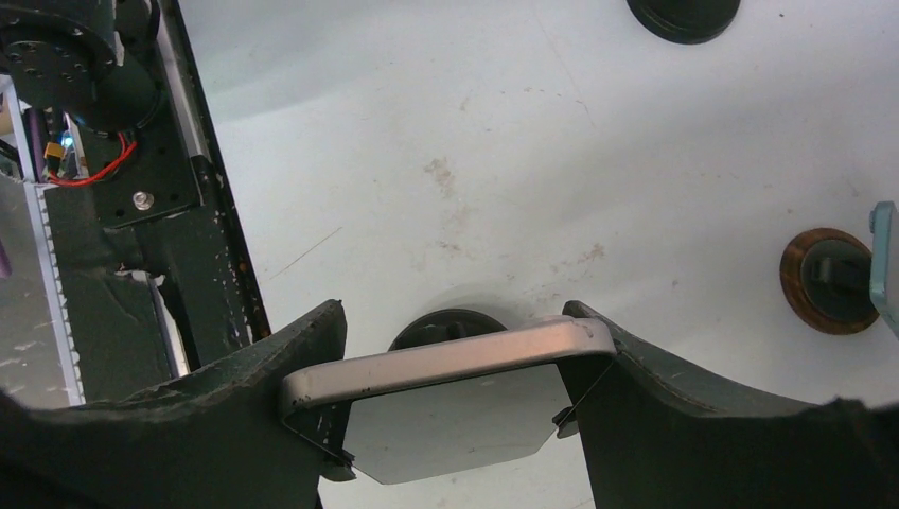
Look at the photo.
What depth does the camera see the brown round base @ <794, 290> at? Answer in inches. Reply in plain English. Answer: The camera sees the brown round base @ <794, 290> at a depth of 15.2 in.
